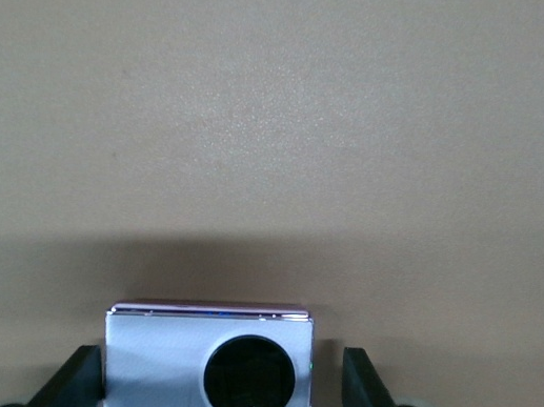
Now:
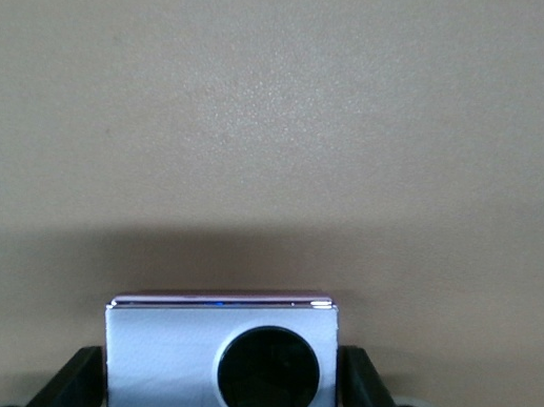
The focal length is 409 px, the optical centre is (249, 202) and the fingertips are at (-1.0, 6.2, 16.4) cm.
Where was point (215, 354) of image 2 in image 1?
[202, 358]
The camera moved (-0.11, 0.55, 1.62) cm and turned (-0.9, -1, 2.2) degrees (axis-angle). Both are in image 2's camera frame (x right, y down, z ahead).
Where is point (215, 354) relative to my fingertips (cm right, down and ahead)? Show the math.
Same point in image 1: (202, 358)
Lens distortion: small
With the camera's turn undone = (202, 358) rotated by (0.9, 1, -2.2) degrees = (215, 352)
Parallax in y = 352 - 354 = -2 px, too small to triangulate
Depth ≈ 12.8 cm
Right of the camera = (x - centre x) × depth / focal length = (215 - 249) × 12.8 / 409 = -1.1 cm
Down from the camera = (y - centre y) × depth / focal length = (354 - 202) × 12.8 / 409 = 4.8 cm
From the fingertips = (right, down, depth) - fingertips = (-1.1, 4.8, 12.8) - (-1.0, 6.2, 16.4) = (-0.1, -1.4, -3.6) cm
Would closing now pinch that exact spot? maybe
